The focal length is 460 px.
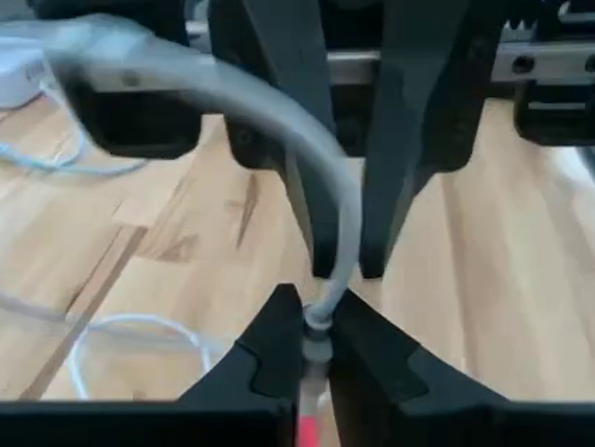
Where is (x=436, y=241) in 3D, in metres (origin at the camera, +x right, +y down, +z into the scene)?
(0.101, 0.013, 0.342)

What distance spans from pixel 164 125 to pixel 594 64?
6.03 inches

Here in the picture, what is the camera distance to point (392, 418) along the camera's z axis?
60mm

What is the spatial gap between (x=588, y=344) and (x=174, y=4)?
0.934 ft

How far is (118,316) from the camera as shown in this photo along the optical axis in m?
0.268

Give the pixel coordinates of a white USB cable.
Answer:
[239,108]

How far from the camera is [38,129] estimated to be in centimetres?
44.4

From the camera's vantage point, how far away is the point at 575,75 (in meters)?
0.161

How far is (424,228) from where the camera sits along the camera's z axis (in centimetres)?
35.2

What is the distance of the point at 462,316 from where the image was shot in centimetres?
28.6

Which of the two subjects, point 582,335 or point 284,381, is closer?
point 284,381

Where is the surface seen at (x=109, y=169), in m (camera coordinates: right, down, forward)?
(-0.166, -0.048, 0.394)

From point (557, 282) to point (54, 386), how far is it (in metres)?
0.315

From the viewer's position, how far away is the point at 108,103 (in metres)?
0.167

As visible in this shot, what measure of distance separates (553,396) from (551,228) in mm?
158

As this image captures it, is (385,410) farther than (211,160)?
No

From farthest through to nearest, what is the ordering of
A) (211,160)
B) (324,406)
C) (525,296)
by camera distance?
(211,160) > (525,296) > (324,406)

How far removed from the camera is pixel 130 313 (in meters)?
0.271
